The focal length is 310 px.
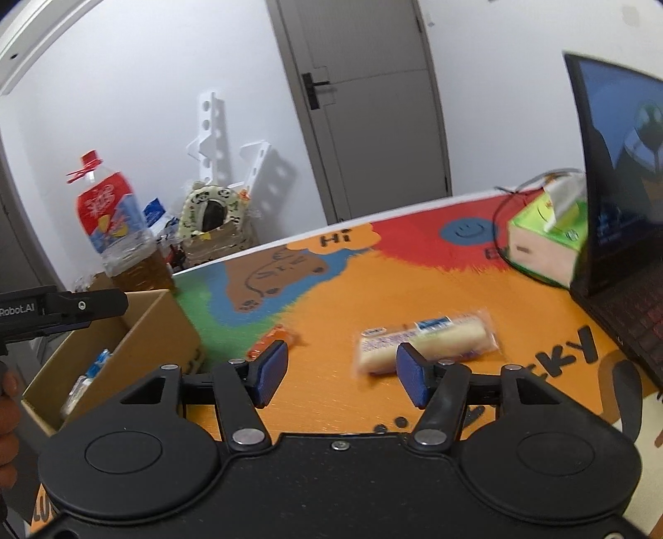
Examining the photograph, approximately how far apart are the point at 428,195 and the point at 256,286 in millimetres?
1797

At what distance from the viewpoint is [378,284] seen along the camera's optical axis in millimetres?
391

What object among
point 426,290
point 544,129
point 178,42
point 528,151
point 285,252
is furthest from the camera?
point 178,42

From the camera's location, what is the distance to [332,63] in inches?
59.40

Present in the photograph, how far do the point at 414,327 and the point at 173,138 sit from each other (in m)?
1.987

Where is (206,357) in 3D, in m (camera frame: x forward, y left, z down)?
(0.348, 0.165, 0.103)

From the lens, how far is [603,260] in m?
0.233

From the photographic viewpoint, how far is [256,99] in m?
1.585

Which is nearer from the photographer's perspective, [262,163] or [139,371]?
[139,371]

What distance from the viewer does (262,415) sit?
26.2 centimetres

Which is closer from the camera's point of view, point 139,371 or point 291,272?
point 139,371

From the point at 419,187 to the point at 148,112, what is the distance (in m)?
1.867

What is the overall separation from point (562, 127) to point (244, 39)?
169.2 cm

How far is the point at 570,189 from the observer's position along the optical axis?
0.260 metres

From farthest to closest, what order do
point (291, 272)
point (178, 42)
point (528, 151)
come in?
point (178, 42) > point (528, 151) > point (291, 272)

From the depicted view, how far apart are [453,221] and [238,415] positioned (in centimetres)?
48.0

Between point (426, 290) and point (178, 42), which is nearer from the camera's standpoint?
point (426, 290)

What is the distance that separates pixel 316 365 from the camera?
30.3cm

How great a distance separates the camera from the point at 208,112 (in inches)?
60.38

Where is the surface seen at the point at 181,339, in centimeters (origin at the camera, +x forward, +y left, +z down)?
(29.7, 17.0, 7.1)

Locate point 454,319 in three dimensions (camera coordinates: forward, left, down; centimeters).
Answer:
(26.5, -10.3, 4.1)

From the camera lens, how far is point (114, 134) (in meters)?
1.528

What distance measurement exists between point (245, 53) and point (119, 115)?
945 millimetres
